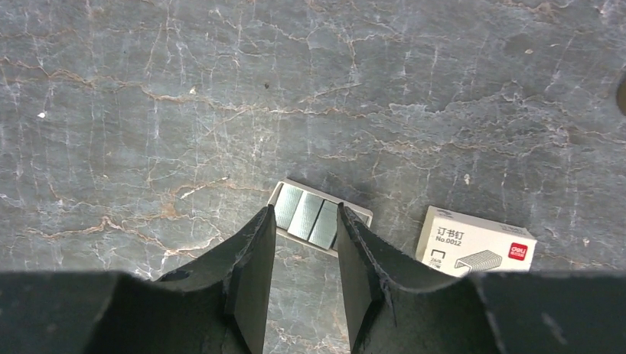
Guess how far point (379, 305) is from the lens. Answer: Approximately 62 mm
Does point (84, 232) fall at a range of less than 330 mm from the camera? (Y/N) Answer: Y
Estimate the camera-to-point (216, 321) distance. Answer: Approximately 56 mm
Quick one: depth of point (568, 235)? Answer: Approximately 184 mm
